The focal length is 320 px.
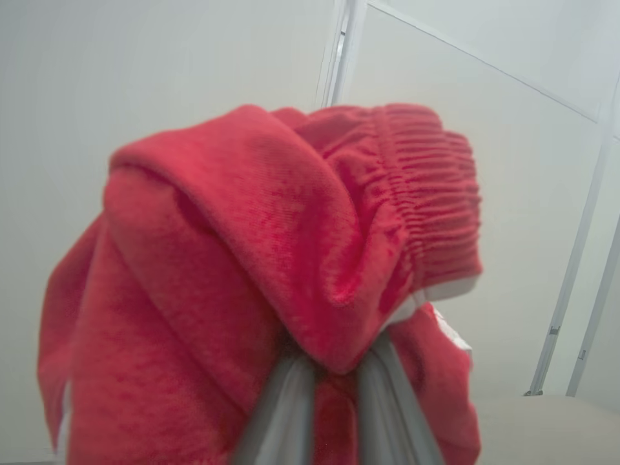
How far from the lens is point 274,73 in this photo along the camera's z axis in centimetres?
69.6

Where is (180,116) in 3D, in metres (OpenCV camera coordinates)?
(-0.260, -0.234, 0.653)

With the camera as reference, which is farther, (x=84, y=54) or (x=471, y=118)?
(x=471, y=118)

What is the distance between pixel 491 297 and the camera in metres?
1.003

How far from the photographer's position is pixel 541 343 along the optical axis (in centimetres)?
111.5

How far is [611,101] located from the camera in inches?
39.47

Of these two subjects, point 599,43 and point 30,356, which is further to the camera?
point 599,43

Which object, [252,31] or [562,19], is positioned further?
[562,19]

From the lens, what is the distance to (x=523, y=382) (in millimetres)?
1095

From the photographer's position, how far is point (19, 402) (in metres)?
0.640

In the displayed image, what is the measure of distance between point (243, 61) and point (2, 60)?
41.0 cm

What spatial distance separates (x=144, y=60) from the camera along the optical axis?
61.5 centimetres

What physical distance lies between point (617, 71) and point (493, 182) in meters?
0.662

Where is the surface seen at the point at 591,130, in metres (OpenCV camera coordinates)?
(0.979, -0.356, 1.013)

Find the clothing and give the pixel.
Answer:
[282, 258]

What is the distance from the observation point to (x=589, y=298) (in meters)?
0.956

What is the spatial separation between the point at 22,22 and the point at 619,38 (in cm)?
166.0

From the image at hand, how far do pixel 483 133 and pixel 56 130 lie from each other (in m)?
1.007
